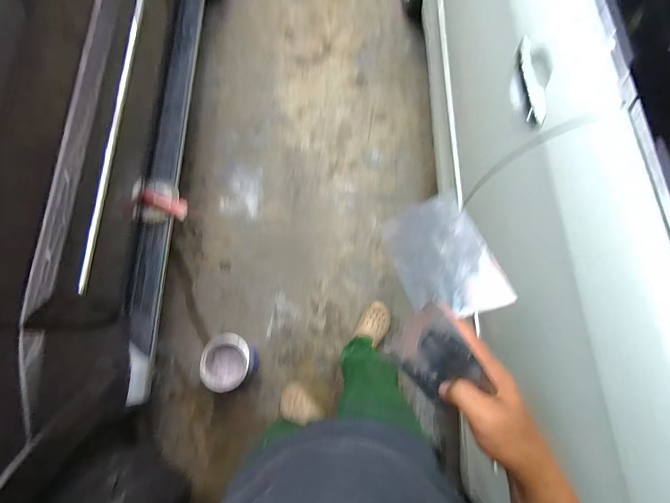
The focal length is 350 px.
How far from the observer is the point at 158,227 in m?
1.173

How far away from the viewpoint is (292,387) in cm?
134.3

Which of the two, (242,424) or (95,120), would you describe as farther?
(242,424)

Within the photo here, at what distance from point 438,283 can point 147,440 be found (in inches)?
55.08

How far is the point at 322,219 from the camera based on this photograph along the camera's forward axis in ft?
5.262

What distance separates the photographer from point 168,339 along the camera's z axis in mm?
1411

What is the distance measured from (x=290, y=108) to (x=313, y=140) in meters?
0.218

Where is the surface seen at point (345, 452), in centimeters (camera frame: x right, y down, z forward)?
(1.3, 23.9, 41.3)

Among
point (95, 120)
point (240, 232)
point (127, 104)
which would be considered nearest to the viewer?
point (95, 120)

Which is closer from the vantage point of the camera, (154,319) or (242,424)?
(154,319)

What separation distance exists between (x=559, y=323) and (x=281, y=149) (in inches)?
55.60

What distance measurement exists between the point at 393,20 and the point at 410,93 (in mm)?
530

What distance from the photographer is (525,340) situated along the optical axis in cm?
74.2

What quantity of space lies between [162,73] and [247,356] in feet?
3.651

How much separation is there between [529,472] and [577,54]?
2.458 ft

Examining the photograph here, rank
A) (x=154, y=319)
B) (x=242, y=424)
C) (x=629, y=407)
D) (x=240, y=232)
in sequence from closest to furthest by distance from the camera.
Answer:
(x=629, y=407), (x=154, y=319), (x=242, y=424), (x=240, y=232)

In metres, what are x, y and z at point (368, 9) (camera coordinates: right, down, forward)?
(0.200, -1.450, 2.087)

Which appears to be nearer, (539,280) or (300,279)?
(539,280)

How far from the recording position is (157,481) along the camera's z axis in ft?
3.117

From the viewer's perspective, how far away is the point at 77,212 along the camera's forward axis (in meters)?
0.792

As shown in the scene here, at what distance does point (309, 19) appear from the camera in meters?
2.011

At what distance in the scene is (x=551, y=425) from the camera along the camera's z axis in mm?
648

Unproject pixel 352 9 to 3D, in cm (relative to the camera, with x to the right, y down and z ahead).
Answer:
(10.7, -144.4, 208.2)
